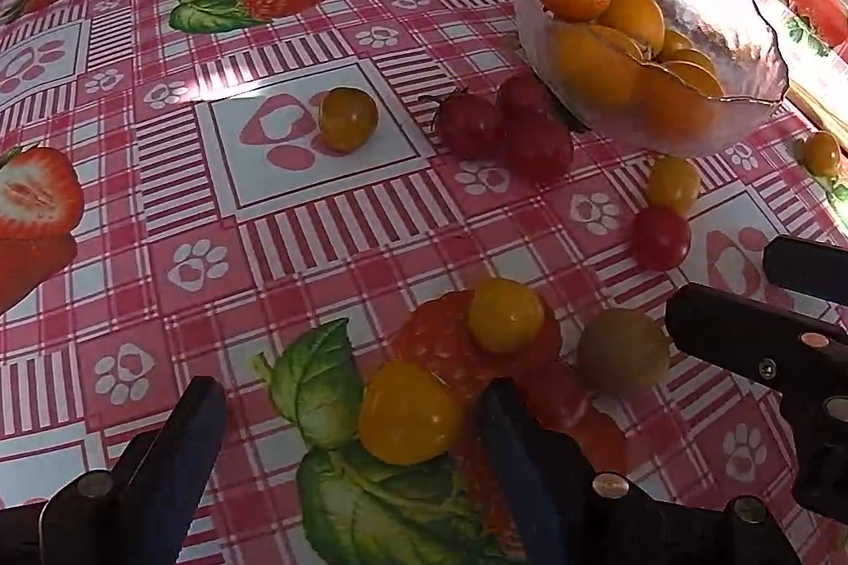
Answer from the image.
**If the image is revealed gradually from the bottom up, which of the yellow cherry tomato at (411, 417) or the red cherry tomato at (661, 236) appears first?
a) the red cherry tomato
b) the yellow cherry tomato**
b

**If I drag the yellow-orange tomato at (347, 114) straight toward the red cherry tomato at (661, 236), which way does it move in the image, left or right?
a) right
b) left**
a

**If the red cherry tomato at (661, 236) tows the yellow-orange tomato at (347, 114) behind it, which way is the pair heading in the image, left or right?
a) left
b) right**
b

